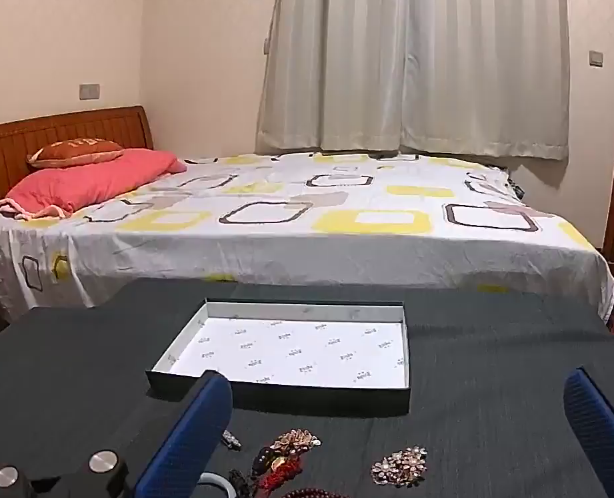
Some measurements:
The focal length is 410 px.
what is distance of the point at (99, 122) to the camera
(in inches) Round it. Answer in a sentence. The estimated depth of the point at (99, 122) from the camera is 80 in.
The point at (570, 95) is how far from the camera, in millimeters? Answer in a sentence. The camera sees the point at (570, 95) at a depth of 1762 mm.
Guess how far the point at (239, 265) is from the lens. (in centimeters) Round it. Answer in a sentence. Seen from the camera, the point at (239, 265) lies at a depth of 88 cm.
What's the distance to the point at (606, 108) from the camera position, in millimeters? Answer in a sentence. The point at (606, 108) sits 1725 mm from the camera.
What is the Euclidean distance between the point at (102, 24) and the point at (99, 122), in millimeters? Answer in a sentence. As the crow flies, the point at (102, 24) to the point at (99, 122) is 601 mm.
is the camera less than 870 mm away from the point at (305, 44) No
